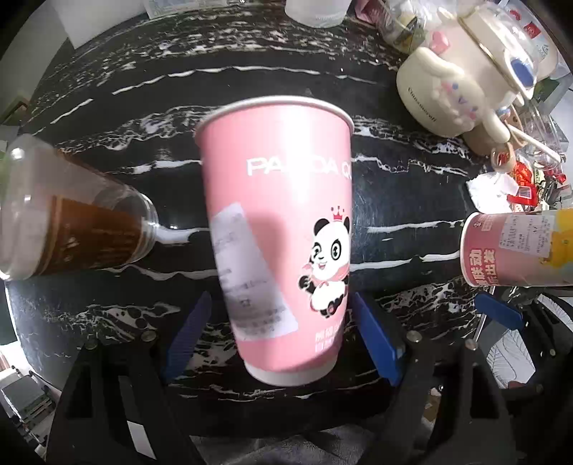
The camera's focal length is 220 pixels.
Teleop here, how wide is the pink panda cup so I can set the jaws?

Around 6.1 cm, I'd say.

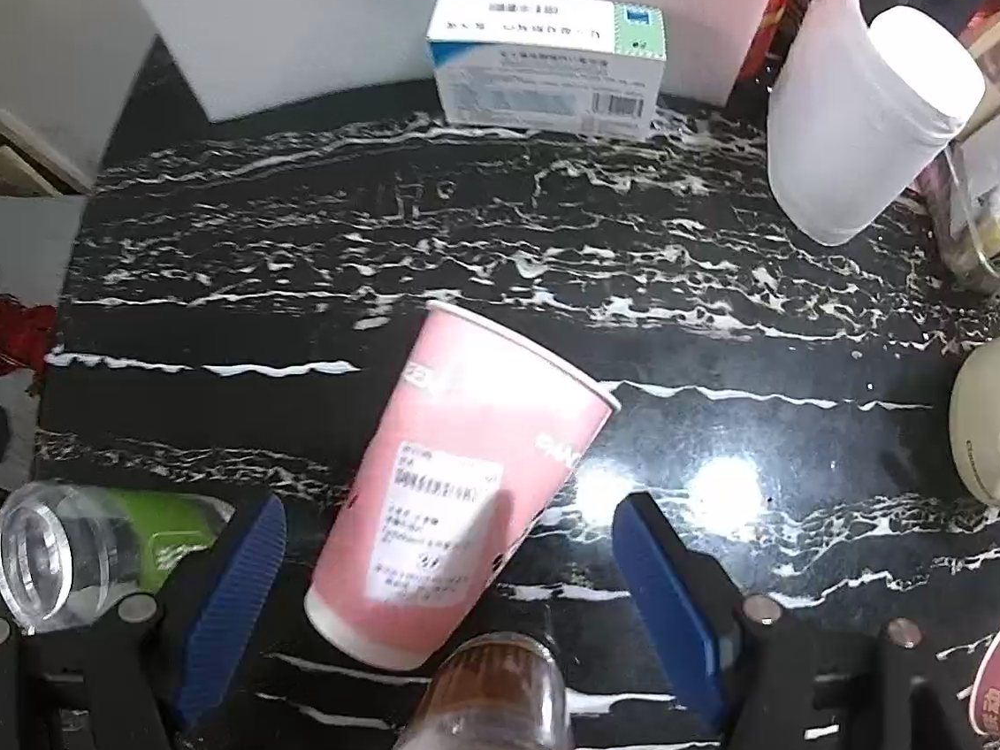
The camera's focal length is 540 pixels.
Teleop here, how wide is the pink paper cup near <487, 424> so I can set the jaws?

Around 6.7 cm, I'd say.

